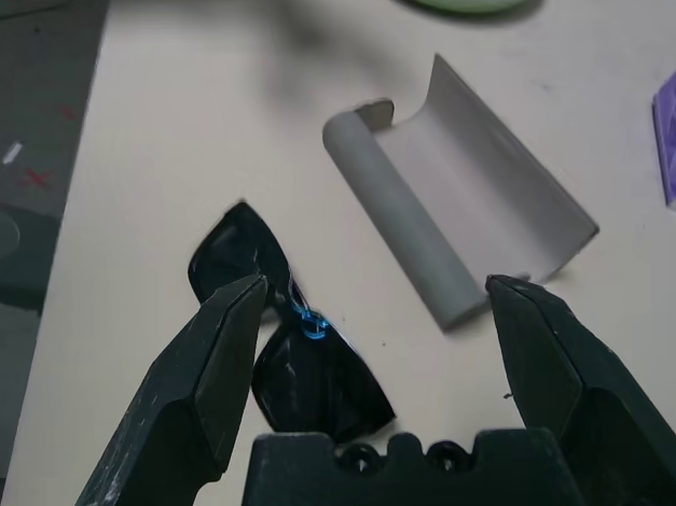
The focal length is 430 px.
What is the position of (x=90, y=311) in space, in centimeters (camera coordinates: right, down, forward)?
(-12.5, 3.0, 21.2)

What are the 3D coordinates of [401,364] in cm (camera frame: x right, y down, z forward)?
(3.3, 5.7, 22.0)

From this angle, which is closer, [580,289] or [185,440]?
[185,440]

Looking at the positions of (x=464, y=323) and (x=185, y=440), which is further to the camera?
(x=464, y=323)

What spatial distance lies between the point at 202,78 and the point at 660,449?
0.329 meters

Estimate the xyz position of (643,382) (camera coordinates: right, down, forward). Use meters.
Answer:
(0.165, 0.070, 0.231)

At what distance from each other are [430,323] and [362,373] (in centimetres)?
5.2

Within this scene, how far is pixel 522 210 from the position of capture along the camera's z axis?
26.6 centimetres

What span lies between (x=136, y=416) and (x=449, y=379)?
17.7 centimetres

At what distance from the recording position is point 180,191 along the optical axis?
10.12 inches

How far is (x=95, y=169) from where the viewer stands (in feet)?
0.839

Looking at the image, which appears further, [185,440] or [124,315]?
[124,315]

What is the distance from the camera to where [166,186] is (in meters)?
0.258

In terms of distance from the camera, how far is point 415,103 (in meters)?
0.327

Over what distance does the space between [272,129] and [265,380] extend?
172 mm

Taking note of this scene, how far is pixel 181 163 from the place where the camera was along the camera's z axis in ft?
0.879

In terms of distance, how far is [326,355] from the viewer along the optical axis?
0.207 metres

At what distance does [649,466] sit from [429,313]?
0.561 feet

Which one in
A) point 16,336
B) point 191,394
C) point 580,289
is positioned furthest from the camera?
point 16,336

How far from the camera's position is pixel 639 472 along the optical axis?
6.8 cm

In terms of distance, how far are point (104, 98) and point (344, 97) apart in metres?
0.168

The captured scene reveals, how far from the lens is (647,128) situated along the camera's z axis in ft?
1.123

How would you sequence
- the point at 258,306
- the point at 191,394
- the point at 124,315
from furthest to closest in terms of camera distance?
the point at 124,315, the point at 258,306, the point at 191,394
